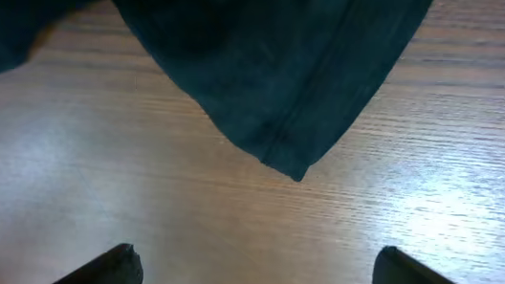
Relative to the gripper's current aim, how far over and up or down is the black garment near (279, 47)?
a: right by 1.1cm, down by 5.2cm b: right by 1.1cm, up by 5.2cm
b
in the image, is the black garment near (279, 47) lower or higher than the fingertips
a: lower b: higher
b
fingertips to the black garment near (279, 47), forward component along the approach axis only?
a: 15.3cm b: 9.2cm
b
